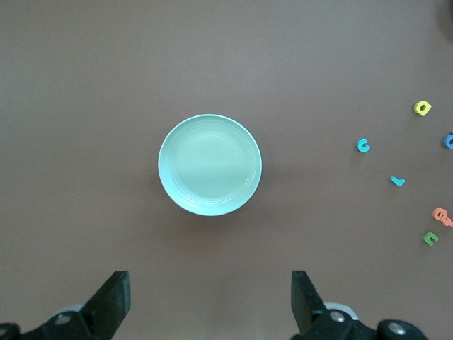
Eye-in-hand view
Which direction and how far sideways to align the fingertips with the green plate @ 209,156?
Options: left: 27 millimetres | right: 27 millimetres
left: 27 millimetres
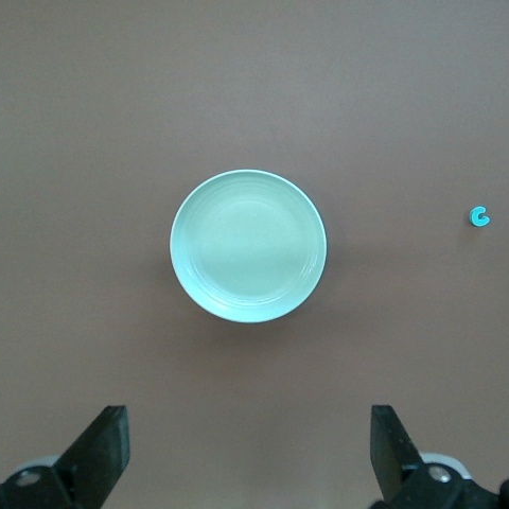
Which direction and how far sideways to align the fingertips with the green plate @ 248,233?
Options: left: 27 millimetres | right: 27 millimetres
left: 27 millimetres
